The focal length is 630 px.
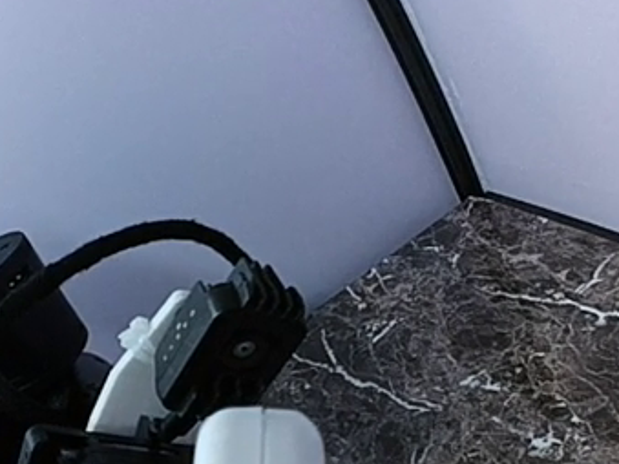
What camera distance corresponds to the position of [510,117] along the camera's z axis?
75.5cm

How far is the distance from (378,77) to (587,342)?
1.519 feet

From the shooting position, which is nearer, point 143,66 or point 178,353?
point 178,353

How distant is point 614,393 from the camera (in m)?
0.48

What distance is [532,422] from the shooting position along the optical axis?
1.621 feet

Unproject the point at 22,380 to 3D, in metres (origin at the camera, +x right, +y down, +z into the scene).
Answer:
(-0.126, 0.064, 0.250)

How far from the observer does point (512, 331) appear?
1.986 feet

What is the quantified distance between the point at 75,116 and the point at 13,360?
0.51 m

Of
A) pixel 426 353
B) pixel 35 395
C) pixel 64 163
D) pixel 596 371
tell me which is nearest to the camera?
pixel 35 395

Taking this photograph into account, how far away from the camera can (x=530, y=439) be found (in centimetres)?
48.1

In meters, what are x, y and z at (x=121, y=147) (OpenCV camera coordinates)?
(-0.222, -0.104, 0.721)

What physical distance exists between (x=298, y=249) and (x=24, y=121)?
15.47 inches

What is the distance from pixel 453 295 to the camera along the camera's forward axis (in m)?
0.70

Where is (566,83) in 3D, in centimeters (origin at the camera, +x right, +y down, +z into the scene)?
(27.6, -16.3, 62.6)

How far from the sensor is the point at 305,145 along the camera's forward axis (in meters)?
0.82

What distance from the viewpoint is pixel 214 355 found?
19.4 cm

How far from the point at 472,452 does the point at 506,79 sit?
438 mm

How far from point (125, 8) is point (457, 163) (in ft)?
1.66

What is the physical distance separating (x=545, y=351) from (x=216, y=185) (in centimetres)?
44.0

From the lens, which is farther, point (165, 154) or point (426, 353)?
point (165, 154)

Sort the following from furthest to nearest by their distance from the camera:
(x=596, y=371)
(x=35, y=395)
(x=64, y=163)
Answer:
(x=64, y=163), (x=596, y=371), (x=35, y=395)

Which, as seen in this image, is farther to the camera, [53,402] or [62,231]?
[62,231]

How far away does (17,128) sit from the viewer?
0.67 m
